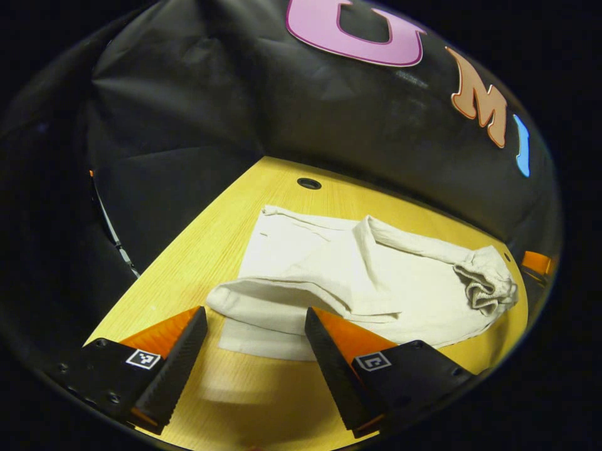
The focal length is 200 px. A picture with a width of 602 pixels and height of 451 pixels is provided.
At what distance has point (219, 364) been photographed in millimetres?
109

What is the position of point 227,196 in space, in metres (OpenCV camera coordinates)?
(-0.124, -0.056, 0.321)

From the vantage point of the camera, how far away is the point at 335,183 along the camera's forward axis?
0.467m

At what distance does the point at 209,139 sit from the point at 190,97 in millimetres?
129

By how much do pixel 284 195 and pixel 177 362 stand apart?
0.338 meters

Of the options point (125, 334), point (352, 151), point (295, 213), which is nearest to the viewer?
point (125, 334)

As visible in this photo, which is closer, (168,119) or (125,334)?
(125,334)

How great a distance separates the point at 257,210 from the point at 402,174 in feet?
1.234

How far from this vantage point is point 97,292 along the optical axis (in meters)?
0.329

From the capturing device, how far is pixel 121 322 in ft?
0.335

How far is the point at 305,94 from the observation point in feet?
1.076

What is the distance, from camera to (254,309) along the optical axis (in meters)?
0.153

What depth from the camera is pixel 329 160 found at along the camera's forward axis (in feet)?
1.541

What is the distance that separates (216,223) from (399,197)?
47.7cm

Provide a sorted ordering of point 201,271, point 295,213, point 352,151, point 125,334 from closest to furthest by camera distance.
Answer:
point 125,334
point 201,271
point 295,213
point 352,151

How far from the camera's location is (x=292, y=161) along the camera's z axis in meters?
0.531

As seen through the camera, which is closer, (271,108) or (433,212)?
(271,108)

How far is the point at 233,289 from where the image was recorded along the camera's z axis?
0.157 metres

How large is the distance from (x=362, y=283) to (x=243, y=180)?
0.309 meters

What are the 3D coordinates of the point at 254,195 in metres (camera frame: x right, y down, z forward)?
(-0.080, -0.060, 0.344)

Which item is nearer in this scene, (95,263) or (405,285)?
(405,285)

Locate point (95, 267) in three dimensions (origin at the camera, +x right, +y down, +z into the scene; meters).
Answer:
(-0.579, 0.141, 0.334)

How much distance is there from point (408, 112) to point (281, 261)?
418mm
